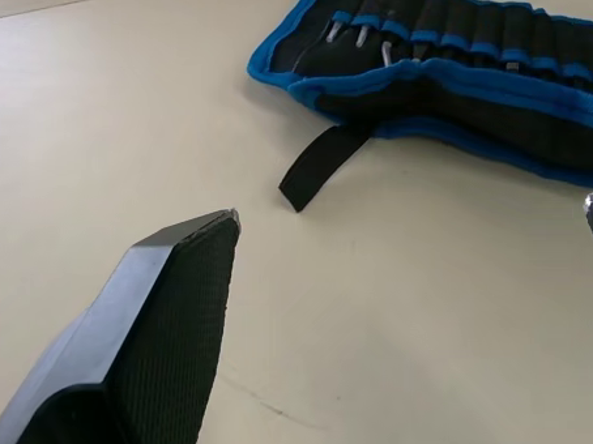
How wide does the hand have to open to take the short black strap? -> 1.5cm, roughly.
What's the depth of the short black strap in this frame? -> It's 22.9cm away.
